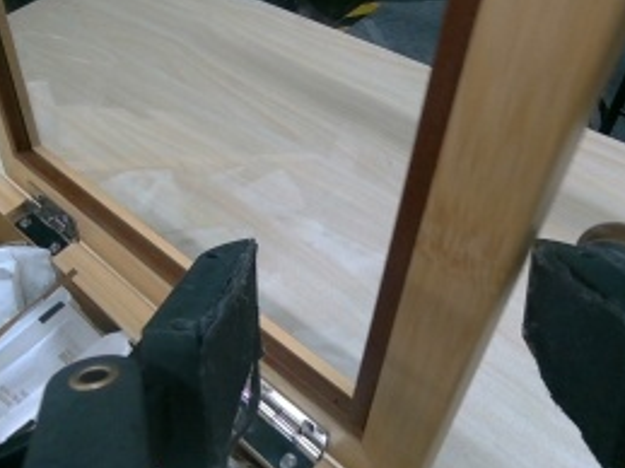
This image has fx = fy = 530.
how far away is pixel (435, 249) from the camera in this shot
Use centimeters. 9.6 centimeters
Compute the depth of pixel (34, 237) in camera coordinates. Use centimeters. 22.9 centimeters
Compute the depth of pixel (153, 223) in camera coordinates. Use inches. 12.7 inches
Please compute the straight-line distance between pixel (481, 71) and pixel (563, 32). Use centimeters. 1.4 centimeters
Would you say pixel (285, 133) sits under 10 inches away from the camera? no
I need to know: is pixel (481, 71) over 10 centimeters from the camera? no
